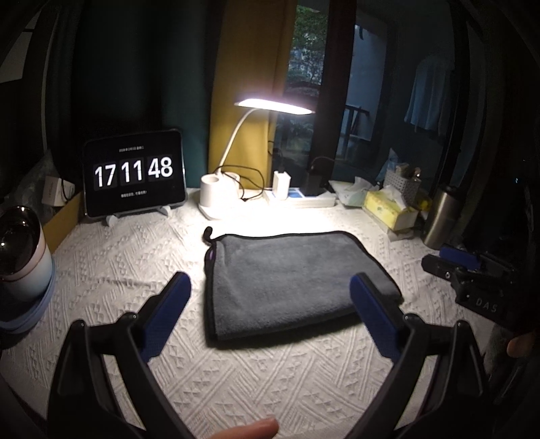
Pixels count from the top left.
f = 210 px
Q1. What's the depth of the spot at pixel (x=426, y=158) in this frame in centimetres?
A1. 148.3

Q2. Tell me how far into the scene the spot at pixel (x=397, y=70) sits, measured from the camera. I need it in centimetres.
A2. 145.3

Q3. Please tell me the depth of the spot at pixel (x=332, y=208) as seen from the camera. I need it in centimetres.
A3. 54.4

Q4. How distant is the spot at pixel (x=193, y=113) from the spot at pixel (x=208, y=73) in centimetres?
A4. 10.3

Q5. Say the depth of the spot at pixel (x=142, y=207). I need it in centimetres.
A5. 39.7

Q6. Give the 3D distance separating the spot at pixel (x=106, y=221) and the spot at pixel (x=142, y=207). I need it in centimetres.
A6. 9.7

